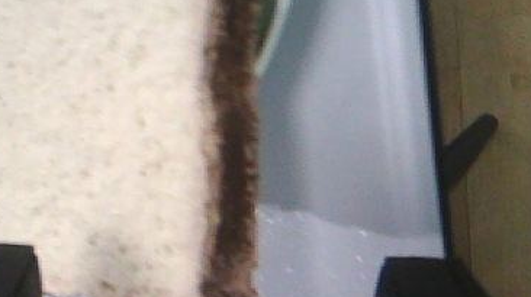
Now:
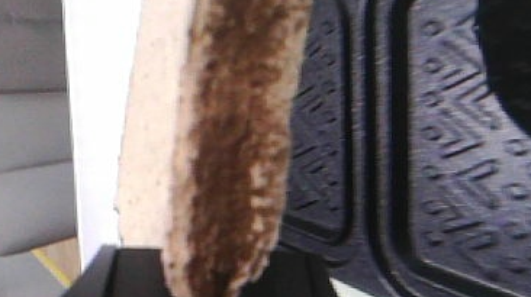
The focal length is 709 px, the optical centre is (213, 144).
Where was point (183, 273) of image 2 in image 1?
moved
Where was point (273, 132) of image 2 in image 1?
moved
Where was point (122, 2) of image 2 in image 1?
out of view
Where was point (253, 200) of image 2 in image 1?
moved
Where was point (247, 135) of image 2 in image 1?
moved
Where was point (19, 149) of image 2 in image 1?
out of view
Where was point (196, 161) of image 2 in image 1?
moved
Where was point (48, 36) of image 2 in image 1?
out of view
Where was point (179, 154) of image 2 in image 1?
moved
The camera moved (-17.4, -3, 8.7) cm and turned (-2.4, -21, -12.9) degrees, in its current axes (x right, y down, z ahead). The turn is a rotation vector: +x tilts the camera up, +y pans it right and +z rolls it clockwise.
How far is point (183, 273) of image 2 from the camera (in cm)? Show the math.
Same point in image 1: it moved, so can't triangulate
Estimated depth ≈ 9.9 cm
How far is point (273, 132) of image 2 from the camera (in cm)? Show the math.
Same point in image 1: it moved, so can't triangulate
Estimated depth ≈ 9.8 cm
